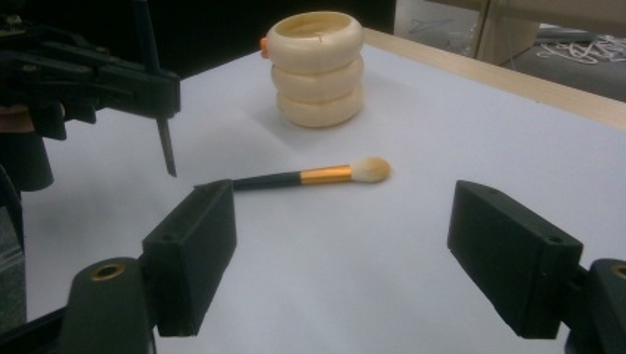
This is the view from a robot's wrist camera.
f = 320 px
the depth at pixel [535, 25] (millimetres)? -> Close to 1759 mm.
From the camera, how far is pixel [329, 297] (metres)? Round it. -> 0.22 m from the camera.
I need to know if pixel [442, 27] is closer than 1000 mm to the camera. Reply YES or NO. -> NO
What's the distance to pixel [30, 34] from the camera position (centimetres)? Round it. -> It's about 19 cm away.
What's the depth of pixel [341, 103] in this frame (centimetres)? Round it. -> 34 cm.
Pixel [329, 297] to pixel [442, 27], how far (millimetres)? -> roughly 2436 mm
